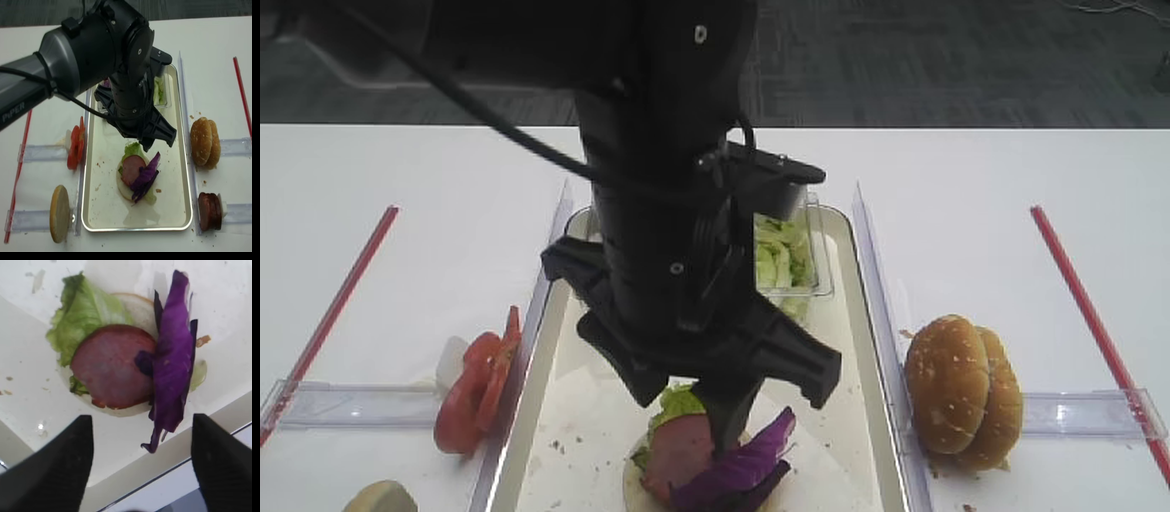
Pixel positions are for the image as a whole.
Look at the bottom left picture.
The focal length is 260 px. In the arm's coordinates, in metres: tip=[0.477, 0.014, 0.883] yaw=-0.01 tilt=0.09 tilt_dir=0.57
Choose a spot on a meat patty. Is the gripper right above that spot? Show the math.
Meat patty: at (112, 364)
Where the gripper would land: (135, 388)
Error right in the picture ≈ -0.014 m
Error up in the picture ≈ 0.018 m
Picture right, in the arm's axes = (cos(yaw), sin(yaw)) = (cos(-0.01), sin(-0.01)) = (1.000, -0.010)
Picture up, in the arm's axes = (-sin(yaw), cos(yaw)) = (0.010, 1.000)
Move = error right · picture right + error up · picture up = -0.014 · (1.000, -0.010) + 0.018 · (0.010, 1.000) = (-0.014, 0.018) m
New position = tip + move = (0.477, 0.014) + (-0.014, 0.018) = (0.463, 0.032) m
Distance to move = √((-0.014)² + 0.018²) = 0.023 m
Lined up (within 0.02 m)? 0.023 ≥ 0.02, so no
